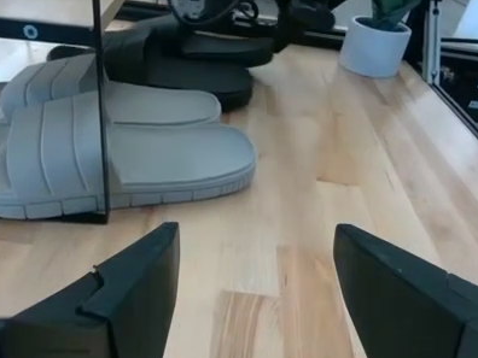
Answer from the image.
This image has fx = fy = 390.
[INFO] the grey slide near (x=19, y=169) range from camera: 28.5 cm
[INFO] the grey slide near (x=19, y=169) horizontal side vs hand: left
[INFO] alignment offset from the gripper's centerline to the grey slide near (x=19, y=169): 16.0 cm left, then 4.0 cm down
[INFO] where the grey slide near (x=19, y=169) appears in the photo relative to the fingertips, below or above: above
